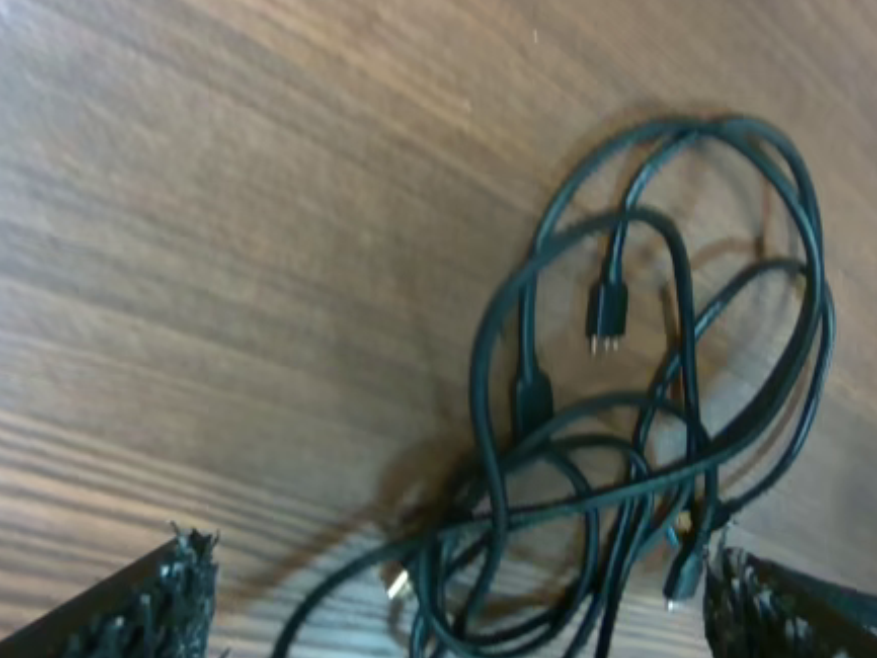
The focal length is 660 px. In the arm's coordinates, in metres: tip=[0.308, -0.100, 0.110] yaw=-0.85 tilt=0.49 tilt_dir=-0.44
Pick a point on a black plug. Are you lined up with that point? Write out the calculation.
Black plug: pixel (610, 294)
Spot straight below the gripper: (287, 354)
Offset right in the image: about 0.121 m
Offset up in the image: about 0.011 m
Image right, in the arm's axes = (cos(yaw), sin(yaw)) = (cos(-0.85), sin(-0.85)) = (0.660, -0.751)
Image up, in the arm's axes = (-sin(yaw), cos(yaw)) = (0.751, 0.660)
Move = offset right * image right + offset up * image up = 0.121 * (0.660, -0.751) + 0.011 * (0.751, 0.660) = (0.088, -0.084) m
Goal = tip + move = (0.308, -0.100) + (0.088, -0.084) = (0.396, -0.184) m
Distance to move = sqrt(0.088^2 + (-0.084)^2) = 0.122 m
Lined up (within 0.02 m)? 0.122 >= 0.02, so no
